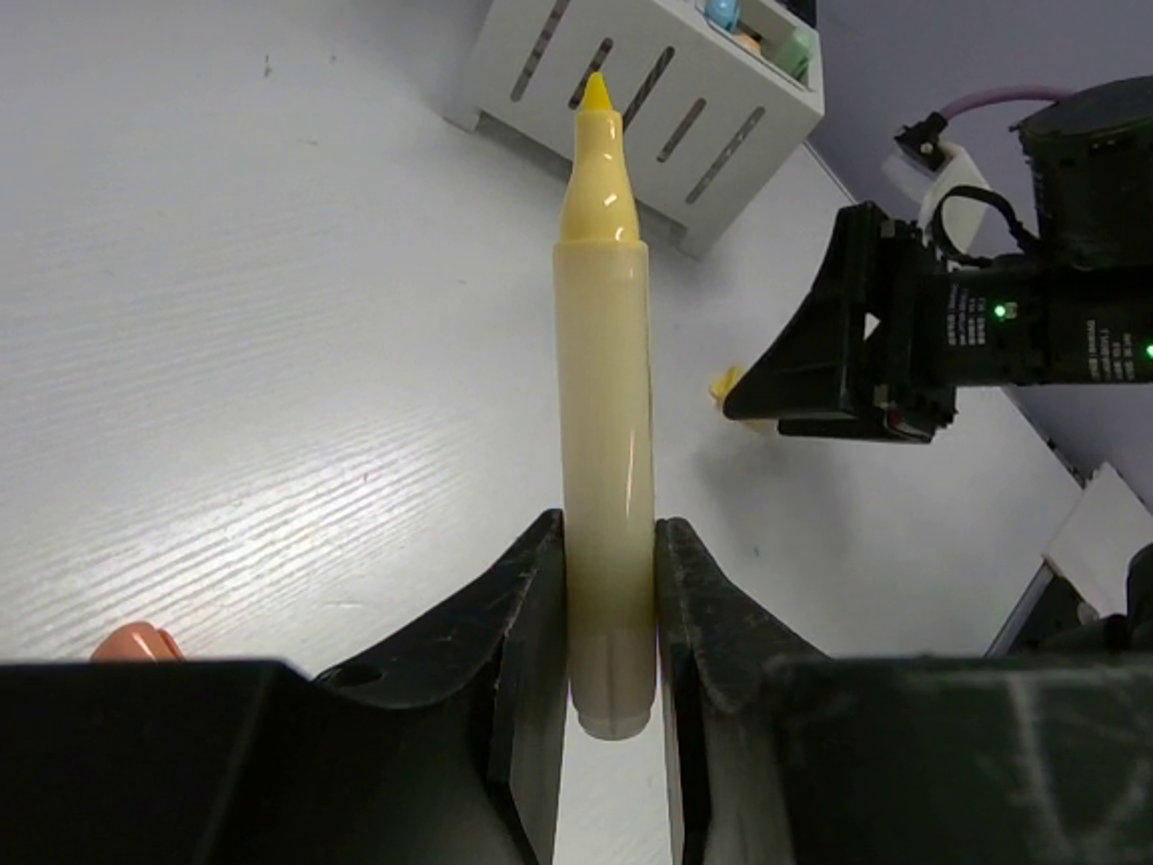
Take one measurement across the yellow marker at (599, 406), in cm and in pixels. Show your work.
True size ≈ 1.5 cm
Opposite edges: (560, 408), (652, 404)
Size in pixels = √((652 - 560)² + (408 - 404)²) = 92 px
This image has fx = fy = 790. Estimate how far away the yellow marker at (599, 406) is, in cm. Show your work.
Distance from the camera = focal length · true size / size in pixels = 790 · 1.5 / 92 = 12.9 cm
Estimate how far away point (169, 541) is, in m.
0.277
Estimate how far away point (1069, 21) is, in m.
0.617
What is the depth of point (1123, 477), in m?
0.716
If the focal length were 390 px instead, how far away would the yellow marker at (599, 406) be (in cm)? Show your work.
Distance from the camera = focal length · true size / size in pixels = 390 · 1.5 / 92 = 6.4 cm
